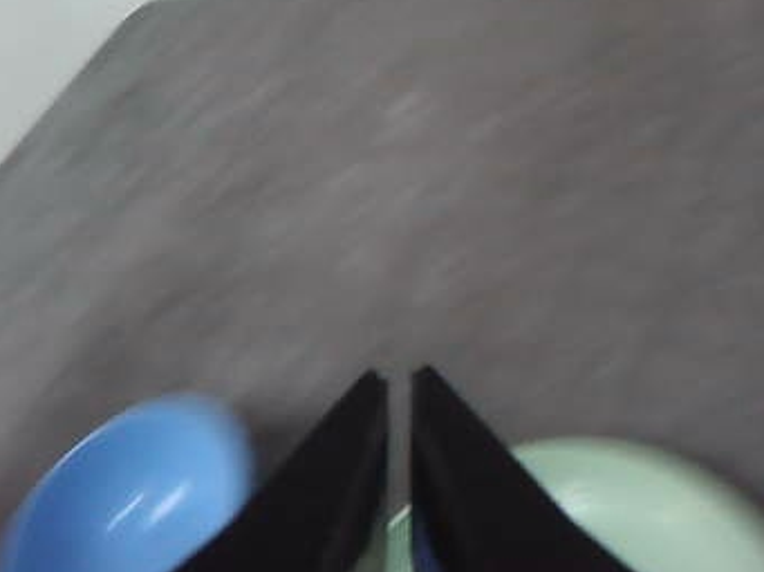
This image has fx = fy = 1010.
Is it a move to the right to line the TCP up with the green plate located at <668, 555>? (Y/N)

Y

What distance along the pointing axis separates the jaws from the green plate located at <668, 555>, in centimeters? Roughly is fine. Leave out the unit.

21

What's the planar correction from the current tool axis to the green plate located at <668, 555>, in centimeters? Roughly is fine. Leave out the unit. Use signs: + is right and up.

11, -22

